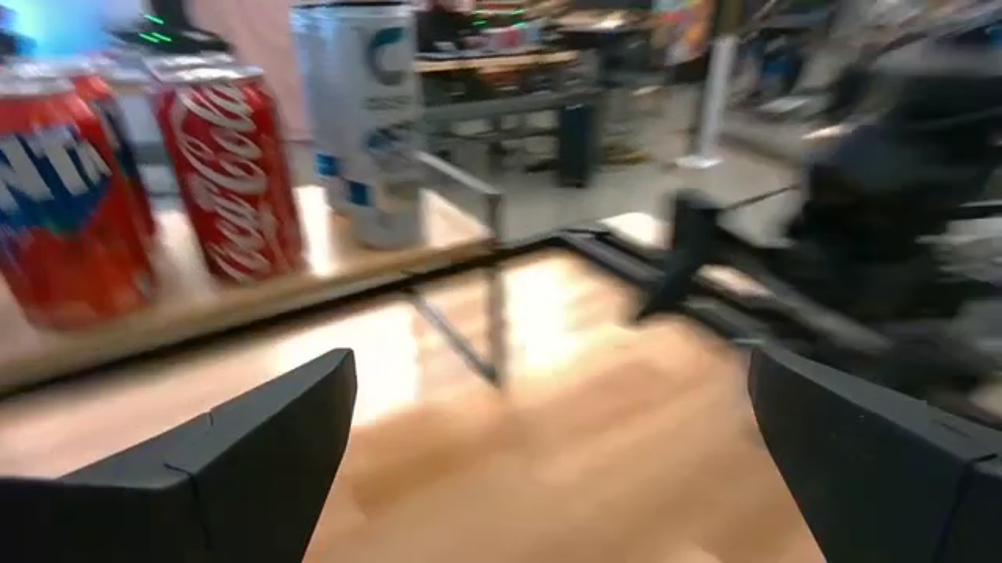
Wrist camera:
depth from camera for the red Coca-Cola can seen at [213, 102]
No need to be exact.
Around 27 cm.
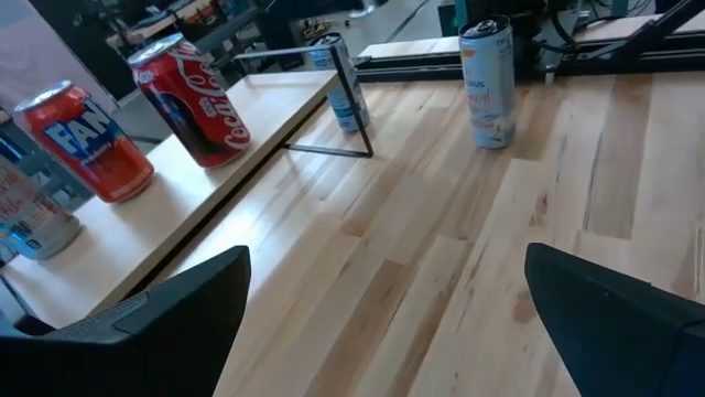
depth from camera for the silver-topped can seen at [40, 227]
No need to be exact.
Around 35 cm.
